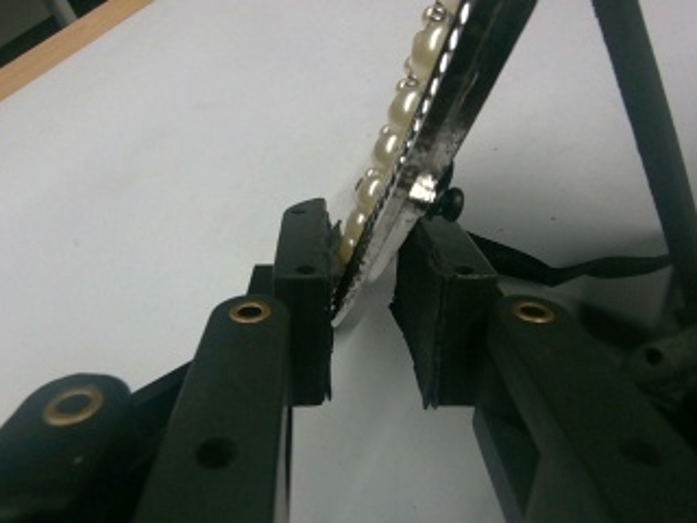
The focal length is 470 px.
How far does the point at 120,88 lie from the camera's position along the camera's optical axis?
0.920 feet

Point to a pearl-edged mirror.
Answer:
(417, 120)

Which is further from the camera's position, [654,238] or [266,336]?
[654,238]

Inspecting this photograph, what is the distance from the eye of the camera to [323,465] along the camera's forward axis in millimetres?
132

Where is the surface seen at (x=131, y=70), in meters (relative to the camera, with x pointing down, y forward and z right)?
(-0.120, 0.292, -0.137)

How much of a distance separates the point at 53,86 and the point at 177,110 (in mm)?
106

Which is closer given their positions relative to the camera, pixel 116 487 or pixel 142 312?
pixel 116 487

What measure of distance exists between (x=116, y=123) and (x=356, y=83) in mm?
134

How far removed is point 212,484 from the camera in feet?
0.158

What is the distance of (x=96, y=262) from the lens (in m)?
0.191

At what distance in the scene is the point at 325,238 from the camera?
9.8 centimetres

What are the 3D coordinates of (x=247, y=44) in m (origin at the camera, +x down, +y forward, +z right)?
(-0.136, 0.294, -0.064)

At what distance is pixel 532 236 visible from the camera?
17.2cm

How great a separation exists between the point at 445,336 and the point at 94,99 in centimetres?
27.8

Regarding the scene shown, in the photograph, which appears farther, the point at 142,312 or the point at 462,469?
the point at 142,312

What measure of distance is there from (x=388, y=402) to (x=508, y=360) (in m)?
0.074

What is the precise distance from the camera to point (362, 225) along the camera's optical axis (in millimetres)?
89

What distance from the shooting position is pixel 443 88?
0.230 ft
